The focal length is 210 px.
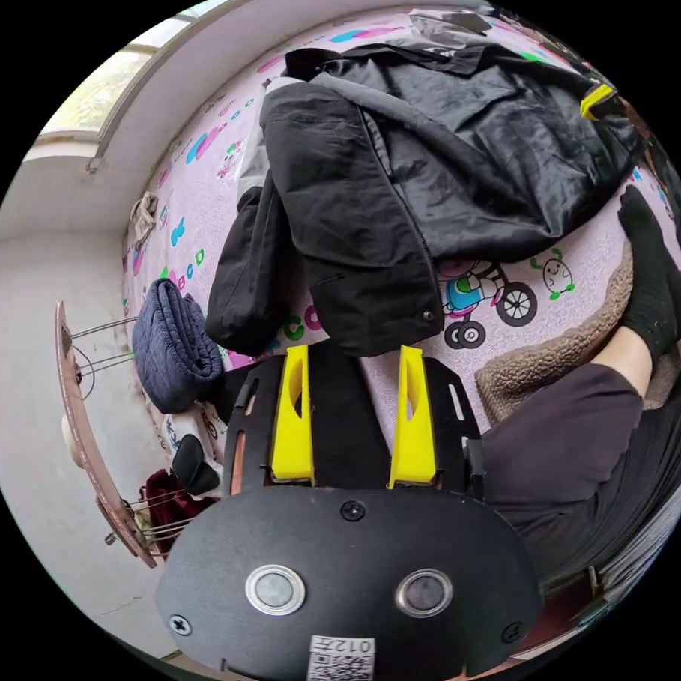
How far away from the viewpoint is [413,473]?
0.193 ft

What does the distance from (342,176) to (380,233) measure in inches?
3.21

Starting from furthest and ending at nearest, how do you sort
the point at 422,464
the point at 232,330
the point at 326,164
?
1. the point at 232,330
2. the point at 326,164
3. the point at 422,464

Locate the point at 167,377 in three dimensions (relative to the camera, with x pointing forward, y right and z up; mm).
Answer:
(311, -324, -65)

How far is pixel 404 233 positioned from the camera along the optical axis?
0.183 m

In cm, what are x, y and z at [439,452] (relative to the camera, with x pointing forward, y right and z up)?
(6.4, 3.6, -4.0)

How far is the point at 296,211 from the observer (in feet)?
0.610

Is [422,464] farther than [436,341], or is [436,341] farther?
[436,341]

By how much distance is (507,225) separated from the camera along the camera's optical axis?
162 millimetres

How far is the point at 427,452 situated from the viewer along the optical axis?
64mm

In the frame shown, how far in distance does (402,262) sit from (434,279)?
33 mm

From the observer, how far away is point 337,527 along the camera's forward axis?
41 mm

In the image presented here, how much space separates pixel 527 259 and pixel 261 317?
1.025 ft

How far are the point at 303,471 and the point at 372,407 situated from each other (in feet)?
0.735

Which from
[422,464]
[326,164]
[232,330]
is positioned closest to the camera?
[422,464]

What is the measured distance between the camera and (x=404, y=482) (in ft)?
0.192

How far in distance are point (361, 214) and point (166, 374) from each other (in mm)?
409

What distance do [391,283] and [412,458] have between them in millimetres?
154

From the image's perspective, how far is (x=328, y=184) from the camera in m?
0.186

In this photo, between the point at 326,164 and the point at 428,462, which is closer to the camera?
the point at 428,462

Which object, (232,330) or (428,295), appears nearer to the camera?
(428,295)

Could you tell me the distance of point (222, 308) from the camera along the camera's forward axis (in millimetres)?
268

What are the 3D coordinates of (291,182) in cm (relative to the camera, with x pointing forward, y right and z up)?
(18.2, -5.2, 16.5)
